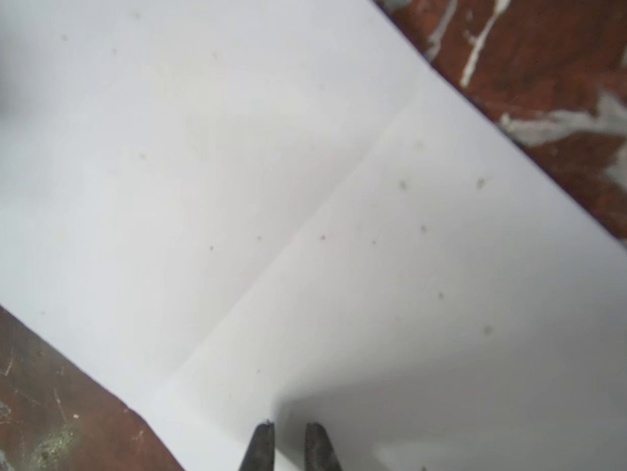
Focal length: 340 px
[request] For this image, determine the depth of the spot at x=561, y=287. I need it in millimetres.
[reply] 73 millimetres.
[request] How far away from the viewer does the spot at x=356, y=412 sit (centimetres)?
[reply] 8.9 centimetres.
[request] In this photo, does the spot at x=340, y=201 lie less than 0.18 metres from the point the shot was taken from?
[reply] Yep.
